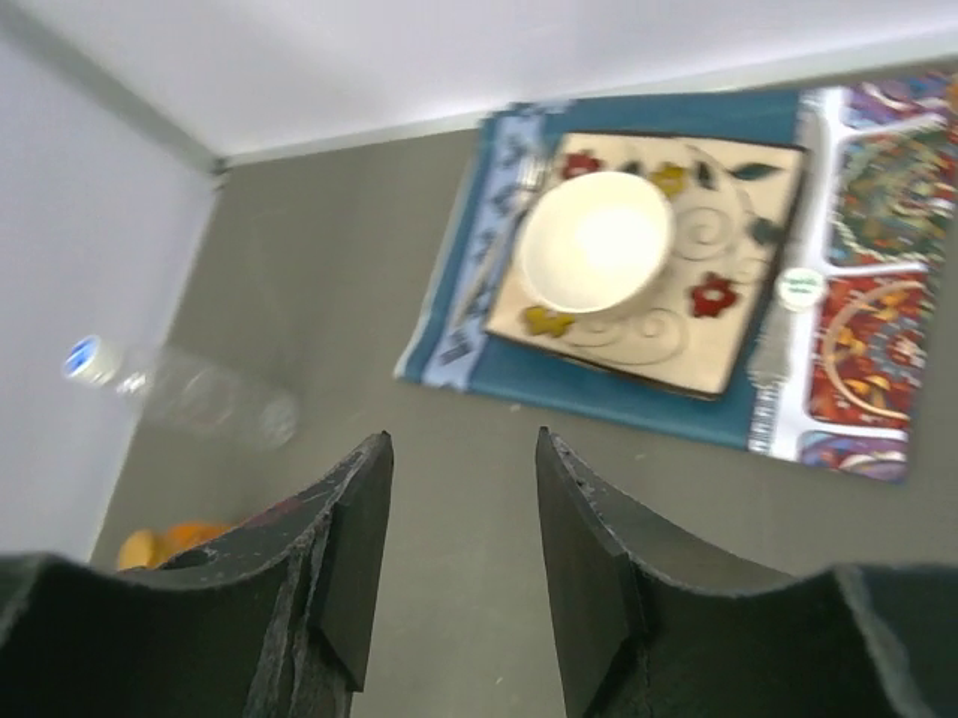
Input: As a diptych made by cutting this image in two, which panel shows the white cap at pixel x=95, y=359, right or left?
Output: left
Input: Compared with panning left, does panning the camera right carry more or less chance of the white cap at pixel x=95, y=359 blocking the middle of the view?
Output: less
